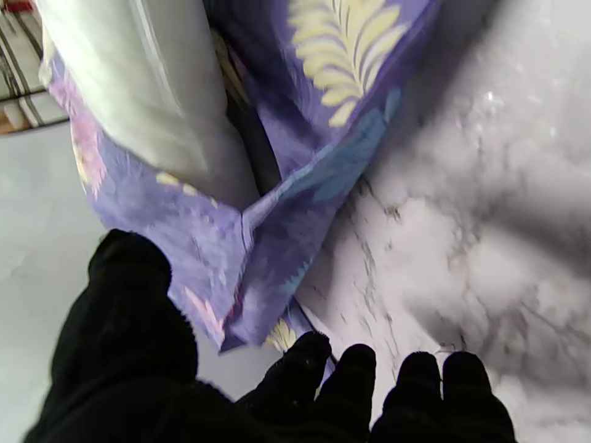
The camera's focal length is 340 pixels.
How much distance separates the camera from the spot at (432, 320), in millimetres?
~187 millimeters.
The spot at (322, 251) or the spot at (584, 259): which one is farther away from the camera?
The spot at (322, 251).
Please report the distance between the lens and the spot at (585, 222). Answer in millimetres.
~104 millimeters.
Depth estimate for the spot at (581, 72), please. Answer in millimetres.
~90 millimeters.
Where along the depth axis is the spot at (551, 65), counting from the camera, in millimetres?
~96 millimeters.
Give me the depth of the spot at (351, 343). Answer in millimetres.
~289 millimeters.
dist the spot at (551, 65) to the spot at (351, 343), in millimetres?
~248 millimeters.
